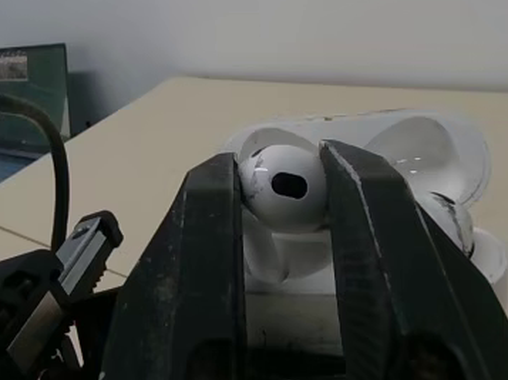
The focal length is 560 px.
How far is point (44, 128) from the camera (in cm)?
20.8
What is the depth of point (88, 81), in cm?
103.5
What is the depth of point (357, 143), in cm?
11.4
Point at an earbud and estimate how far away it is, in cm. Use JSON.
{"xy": [283, 181], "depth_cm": 9.3}
